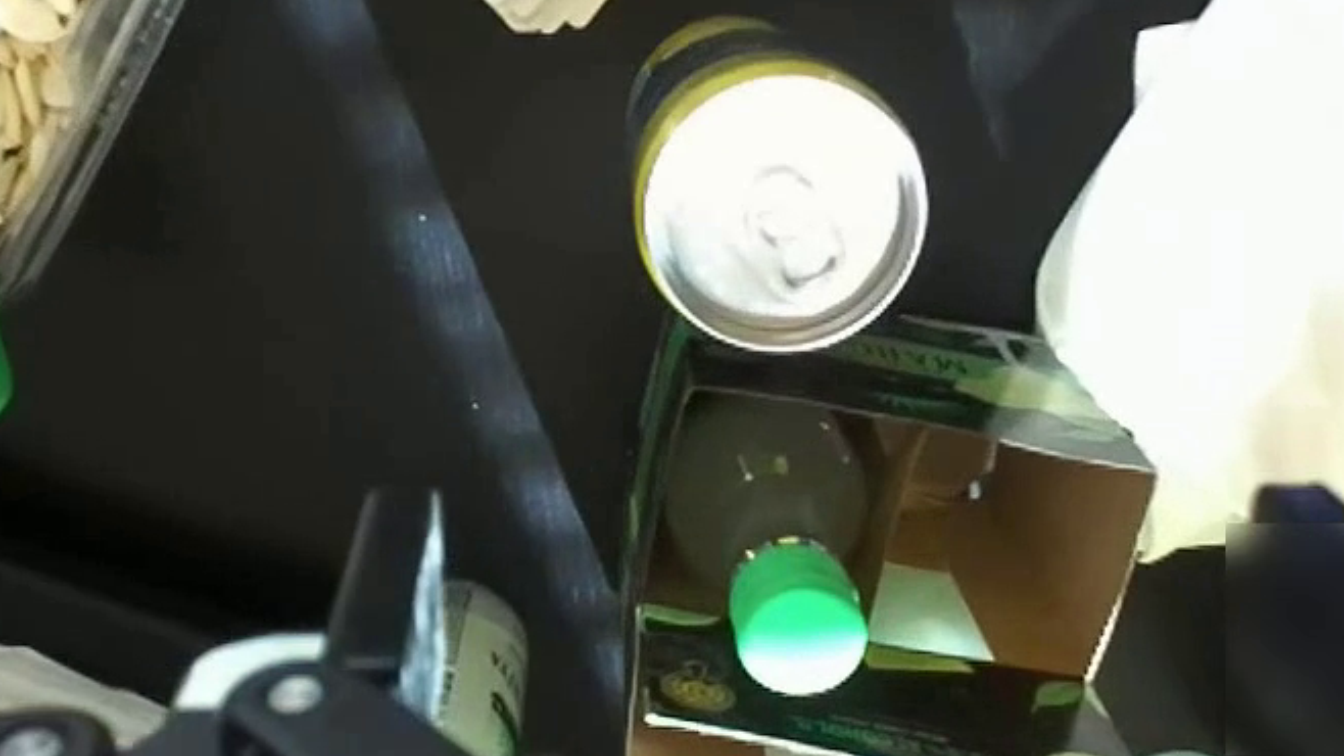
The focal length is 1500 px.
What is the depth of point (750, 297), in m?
0.297
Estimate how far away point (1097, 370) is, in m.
0.441
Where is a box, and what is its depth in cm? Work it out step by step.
Location: (989, 411)
Edges: (621, 585), (1122, 588)
Apparent size = sqrt((1122 - 621)^2 + (588 - 585)^2) = 501 px
Actual size: about 12.0 cm
Depth = focal length * actual size / apparent size = 1500 * 12.0 / 501 = 35.9 cm
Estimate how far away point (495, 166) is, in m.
0.436
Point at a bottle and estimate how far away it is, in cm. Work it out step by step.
Location: (762, 466)
Edges: (673, 544), (854, 544)
Apparent size = 854 - 673 = 181 px
Actual size: about 4.3 cm
Depth = focal length * actual size / apparent size = 1500 * 4.3 / 181 = 35.6 cm
